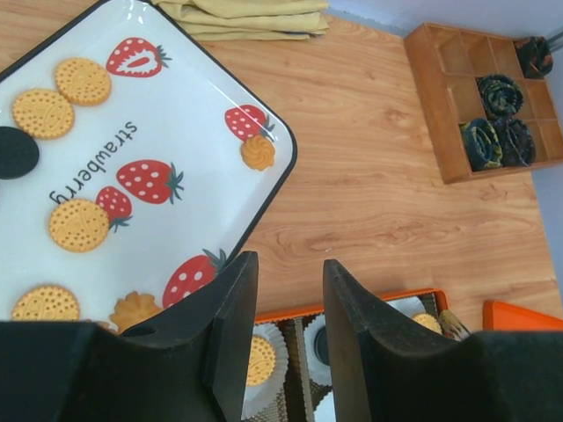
Prompt: To slide the strawberry-printed tray at (x=144, y=158) toward the centre of the photo, which side of it should I push, right or left?
Response: left

Prompt: To slide the golden cookie at (x=40, y=110) toward the centre of the photo, which side of it should you push on, right or left?
Response: left

